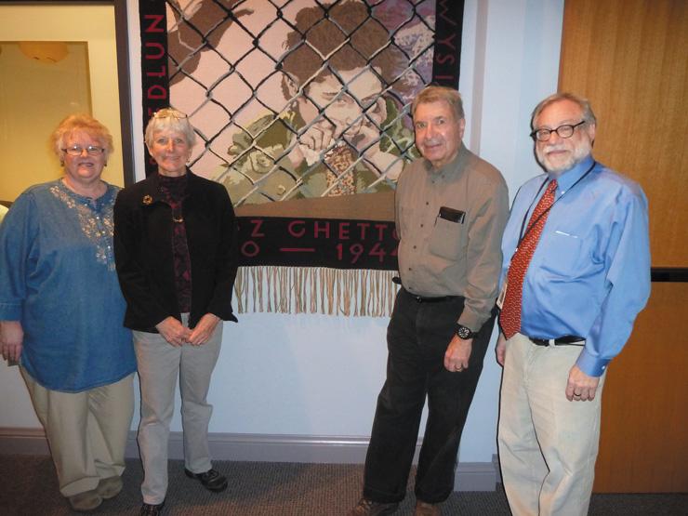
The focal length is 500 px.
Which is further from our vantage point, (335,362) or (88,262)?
(335,362)

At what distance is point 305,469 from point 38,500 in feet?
3.57

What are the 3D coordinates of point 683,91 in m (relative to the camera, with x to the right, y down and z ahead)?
(1.27, -0.62, 1.87)

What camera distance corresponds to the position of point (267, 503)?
204 cm

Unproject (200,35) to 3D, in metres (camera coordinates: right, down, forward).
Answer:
(-0.56, -0.86, 1.95)

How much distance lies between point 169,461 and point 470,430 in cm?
136

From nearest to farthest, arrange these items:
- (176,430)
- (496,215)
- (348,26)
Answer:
(496,215)
(348,26)
(176,430)

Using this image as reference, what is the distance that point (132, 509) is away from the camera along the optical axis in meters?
1.99

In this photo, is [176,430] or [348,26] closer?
[348,26]

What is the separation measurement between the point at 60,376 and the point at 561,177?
1.85 metres

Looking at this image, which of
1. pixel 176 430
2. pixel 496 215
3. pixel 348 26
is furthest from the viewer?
pixel 176 430

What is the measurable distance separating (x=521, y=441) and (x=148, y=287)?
139 centimetres

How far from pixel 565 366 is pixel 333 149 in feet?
3.83

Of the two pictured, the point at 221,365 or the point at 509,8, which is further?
the point at 221,365

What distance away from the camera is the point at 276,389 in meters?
2.29

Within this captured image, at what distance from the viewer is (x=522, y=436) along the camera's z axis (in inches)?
66.2

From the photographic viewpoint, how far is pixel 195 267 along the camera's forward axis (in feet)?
5.88

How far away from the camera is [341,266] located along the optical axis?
2086 millimetres

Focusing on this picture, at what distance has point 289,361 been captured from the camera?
226 centimetres

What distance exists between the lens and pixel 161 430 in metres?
1.86

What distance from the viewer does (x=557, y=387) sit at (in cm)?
150

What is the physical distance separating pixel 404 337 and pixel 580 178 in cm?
78

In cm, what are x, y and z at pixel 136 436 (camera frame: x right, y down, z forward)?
(-97, 83, 234)
